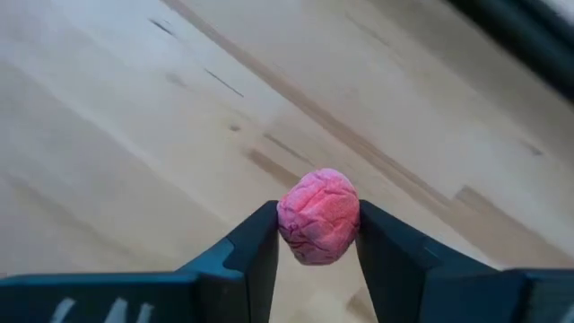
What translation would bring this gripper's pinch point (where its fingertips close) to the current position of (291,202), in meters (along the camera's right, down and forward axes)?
(-0.010, -0.005, -0.011)

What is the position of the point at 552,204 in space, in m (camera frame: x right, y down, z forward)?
(0.175, 0.027, 0.193)

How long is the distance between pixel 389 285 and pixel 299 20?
16.6cm

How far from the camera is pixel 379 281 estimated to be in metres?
0.082

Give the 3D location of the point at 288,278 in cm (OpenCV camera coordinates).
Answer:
(-0.1, 8.3, 20.8)

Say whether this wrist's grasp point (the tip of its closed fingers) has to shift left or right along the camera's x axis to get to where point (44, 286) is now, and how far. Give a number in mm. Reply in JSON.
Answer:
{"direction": "left", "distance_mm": 41}

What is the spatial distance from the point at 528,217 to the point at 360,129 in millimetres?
129

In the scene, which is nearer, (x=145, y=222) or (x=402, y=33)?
(x=402, y=33)

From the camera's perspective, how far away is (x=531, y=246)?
0.199 m

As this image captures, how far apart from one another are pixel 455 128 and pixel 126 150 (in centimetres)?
22.5

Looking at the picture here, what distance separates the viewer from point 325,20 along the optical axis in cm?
18.4

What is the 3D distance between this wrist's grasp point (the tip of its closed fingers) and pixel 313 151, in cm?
9.2

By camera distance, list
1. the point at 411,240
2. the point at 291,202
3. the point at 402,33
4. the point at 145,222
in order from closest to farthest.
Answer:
the point at 411,240 < the point at 291,202 < the point at 402,33 < the point at 145,222

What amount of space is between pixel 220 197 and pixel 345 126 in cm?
10.0

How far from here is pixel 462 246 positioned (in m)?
0.199

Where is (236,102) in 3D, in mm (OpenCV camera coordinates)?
(-36, -40, 195)

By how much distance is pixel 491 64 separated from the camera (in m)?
0.182

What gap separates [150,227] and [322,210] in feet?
0.543

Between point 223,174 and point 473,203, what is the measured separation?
17.4 centimetres

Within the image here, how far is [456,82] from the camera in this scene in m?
0.187

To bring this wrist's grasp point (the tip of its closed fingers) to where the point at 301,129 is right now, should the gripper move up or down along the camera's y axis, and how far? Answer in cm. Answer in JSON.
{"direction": "up", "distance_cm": 4.1}

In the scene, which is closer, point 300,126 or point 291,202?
point 291,202

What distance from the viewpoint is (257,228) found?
8.0cm

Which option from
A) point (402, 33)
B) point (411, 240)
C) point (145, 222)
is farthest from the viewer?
point (145, 222)

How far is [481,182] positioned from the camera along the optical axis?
7.77 inches

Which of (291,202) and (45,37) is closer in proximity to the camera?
(291,202)

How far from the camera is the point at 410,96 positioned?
0.623ft
